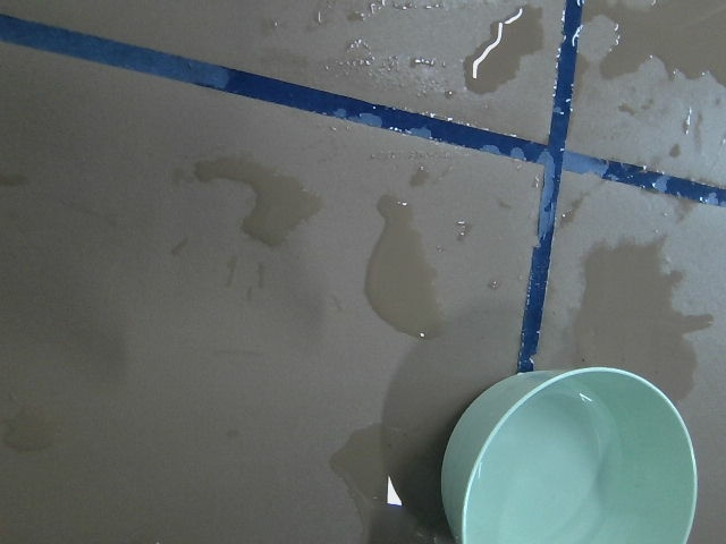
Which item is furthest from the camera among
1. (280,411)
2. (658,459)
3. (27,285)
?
(658,459)

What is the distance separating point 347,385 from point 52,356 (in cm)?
11.9

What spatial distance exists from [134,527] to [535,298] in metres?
0.21

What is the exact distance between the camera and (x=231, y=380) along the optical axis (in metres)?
0.22

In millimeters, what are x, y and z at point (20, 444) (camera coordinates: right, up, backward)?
(-131, -65, -201)

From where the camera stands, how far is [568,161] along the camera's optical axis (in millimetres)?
266

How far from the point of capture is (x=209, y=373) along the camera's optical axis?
220 mm

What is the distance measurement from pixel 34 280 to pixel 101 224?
3.2cm

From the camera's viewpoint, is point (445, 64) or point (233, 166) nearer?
point (233, 166)

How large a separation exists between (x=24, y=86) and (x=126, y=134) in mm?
38

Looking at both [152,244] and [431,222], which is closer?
[152,244]

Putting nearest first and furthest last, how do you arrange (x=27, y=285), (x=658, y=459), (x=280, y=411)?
(x=27, y=285) → (x=280, y=411) → (x=658, y=459)

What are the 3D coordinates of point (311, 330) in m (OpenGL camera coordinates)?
(-0.023, -0.024, -0.232)

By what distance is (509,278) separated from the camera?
0.851 feet

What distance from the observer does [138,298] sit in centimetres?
21.1

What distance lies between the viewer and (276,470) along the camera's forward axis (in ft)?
0.75

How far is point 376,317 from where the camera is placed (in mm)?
240

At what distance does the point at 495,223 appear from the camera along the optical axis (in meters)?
0.26

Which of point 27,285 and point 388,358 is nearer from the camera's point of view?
point 27,285

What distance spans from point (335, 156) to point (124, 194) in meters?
0.09

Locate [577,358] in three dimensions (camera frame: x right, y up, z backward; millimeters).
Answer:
(111, -43, -273)

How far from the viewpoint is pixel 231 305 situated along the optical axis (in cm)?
22.1

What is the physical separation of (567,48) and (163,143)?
0.652 feet
